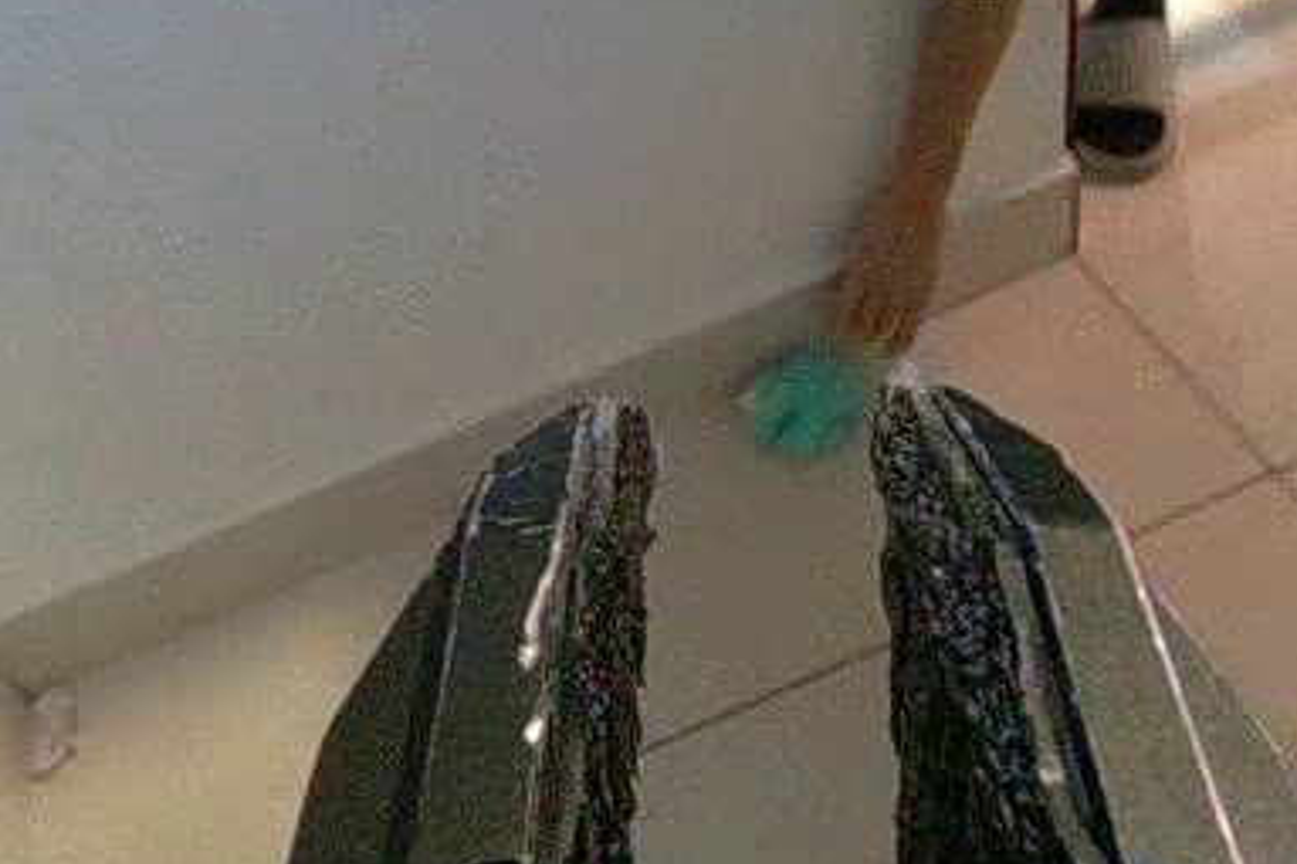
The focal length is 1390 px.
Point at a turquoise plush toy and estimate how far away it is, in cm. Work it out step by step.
Pixel: (807, 401)
Edge pixels: (761, 443), (861, 357)
Apparent size = sqrt((861 - 761)^2 + (443 - 357)^2) = 132 px
Actual size: about 9.6 cm
Distance = focal length * actual size / apparent size = 1390 * 9.6 / 132 = 101.1 cm
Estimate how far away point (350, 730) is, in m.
0.077
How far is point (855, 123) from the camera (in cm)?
91.4
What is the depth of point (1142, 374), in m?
1.046
